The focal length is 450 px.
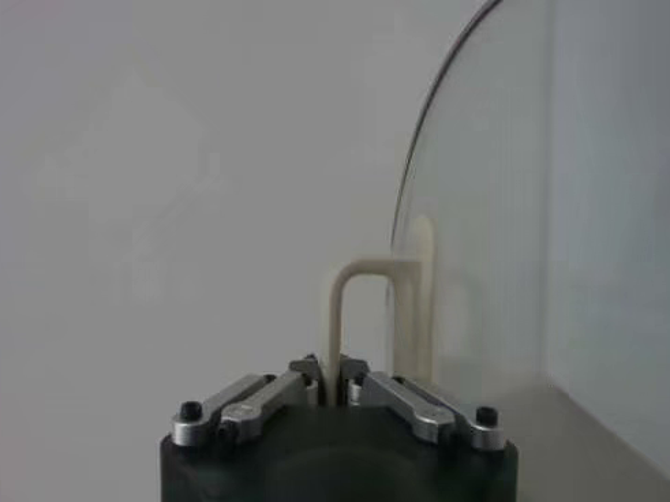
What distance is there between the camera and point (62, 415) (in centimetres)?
62.6

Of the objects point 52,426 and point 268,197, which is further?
point 52,426

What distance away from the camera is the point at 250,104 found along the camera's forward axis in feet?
1.800

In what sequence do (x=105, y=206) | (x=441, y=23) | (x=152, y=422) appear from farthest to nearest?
1. (x=152, y=422)
2. (x=105, y=206)
3. (x=441, y=23)

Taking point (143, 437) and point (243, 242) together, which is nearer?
point (243, 242)

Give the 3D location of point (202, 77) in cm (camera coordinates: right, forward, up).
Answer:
(-16.4, 54.4, 21.4)

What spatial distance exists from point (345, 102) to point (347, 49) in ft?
0.201

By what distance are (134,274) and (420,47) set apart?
18.26 inches

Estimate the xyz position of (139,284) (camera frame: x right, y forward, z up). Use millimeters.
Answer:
(-264, 590, -45)

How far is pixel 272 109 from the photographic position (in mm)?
550

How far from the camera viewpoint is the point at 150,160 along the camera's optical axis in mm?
563

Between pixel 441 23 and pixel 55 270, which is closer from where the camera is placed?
pixel 441 23

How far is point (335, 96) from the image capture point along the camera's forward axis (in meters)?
0.546

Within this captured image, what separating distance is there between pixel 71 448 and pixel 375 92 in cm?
65.7

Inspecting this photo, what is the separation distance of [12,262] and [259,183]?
0.366 m

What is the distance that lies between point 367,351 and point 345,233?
158 millimetres

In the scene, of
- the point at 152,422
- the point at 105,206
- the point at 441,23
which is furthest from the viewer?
the point at 152,422

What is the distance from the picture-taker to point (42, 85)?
55.0cm

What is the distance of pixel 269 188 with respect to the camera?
566mm

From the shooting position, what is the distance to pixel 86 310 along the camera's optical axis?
0.598 metres

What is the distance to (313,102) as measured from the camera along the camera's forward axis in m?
0.548

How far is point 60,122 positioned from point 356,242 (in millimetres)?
413

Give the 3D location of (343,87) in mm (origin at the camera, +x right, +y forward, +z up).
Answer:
(9, 545, 197)
